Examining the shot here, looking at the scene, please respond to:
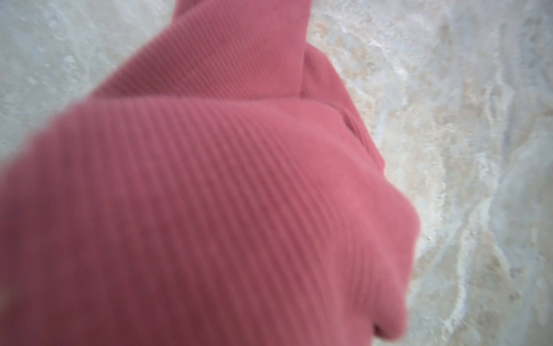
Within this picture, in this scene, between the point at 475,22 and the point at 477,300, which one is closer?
the point at 477,300

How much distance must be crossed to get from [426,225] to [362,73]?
0.351ft

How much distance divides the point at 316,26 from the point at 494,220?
177 millimetres

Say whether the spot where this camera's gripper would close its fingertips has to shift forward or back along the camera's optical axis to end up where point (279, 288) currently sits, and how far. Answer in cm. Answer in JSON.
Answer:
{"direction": "back", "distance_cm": 4.1}

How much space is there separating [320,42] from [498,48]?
0.464 ft

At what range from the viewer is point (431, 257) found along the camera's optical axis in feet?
0.41

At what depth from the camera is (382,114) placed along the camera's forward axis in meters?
0.14

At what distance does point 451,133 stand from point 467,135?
0.01 meters

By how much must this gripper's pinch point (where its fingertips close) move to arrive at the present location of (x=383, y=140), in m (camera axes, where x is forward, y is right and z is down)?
(0.040, 0.077, -0.073)

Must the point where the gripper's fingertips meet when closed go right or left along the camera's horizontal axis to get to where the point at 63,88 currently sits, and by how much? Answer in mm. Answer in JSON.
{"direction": "left", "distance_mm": 130}

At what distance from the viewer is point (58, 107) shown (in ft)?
0.39

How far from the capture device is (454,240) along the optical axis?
0.423ft

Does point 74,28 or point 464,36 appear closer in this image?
point 74,28

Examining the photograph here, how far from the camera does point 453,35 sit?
14.9cm

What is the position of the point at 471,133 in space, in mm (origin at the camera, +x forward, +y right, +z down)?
(140, 144, -29)

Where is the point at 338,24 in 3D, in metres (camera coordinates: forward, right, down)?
(0.142, 0.048, -0.103)

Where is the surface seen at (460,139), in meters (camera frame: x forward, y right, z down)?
(0.139, 0.135, -0.024)

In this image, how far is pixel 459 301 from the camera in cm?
12.4

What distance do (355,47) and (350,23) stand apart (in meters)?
0.02

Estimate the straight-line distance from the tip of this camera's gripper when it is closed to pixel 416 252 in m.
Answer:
0.10

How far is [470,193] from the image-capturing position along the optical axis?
134 mm

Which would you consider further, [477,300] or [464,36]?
[464,36]

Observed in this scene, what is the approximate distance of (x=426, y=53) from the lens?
0.14 metres

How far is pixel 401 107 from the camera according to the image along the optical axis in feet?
0.45

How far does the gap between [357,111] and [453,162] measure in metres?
0.08
